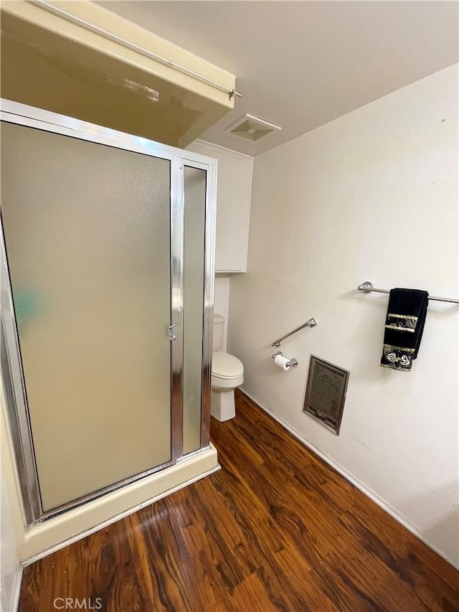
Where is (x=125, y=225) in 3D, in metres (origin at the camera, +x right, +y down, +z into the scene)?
(-0.49, -0.38, 1.21)

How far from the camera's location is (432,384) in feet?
4.29

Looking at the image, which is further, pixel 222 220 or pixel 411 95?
pixel 222 220

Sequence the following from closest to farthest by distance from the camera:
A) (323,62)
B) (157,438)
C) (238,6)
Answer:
(238,6) < (323,62) < (157,438)

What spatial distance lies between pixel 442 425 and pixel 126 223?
6.11 ft

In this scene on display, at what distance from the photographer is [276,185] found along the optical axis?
213 cm

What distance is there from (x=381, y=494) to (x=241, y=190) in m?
2.52

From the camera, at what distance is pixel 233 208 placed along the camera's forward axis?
236cm

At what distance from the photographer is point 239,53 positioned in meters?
1.17

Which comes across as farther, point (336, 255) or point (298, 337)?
point (298, 337)

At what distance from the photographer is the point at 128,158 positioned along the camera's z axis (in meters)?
1.17

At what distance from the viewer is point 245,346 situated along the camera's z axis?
2.63 metres

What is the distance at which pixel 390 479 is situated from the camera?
1.50 meters

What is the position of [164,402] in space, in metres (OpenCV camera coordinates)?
(-0.39, 0.57, 1.50)

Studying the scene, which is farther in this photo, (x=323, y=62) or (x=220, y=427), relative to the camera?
(x=220, y=427)

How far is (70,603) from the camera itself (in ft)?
3.41

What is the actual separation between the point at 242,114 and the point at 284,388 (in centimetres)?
208

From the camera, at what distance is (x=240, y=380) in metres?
2.16

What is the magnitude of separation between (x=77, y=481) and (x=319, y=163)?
2.42 meters

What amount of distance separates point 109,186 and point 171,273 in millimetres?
486

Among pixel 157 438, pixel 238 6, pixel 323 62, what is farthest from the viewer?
pixel 157 438

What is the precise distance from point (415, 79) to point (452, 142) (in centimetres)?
39

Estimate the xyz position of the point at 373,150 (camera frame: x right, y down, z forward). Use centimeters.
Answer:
(84, -91, 148)
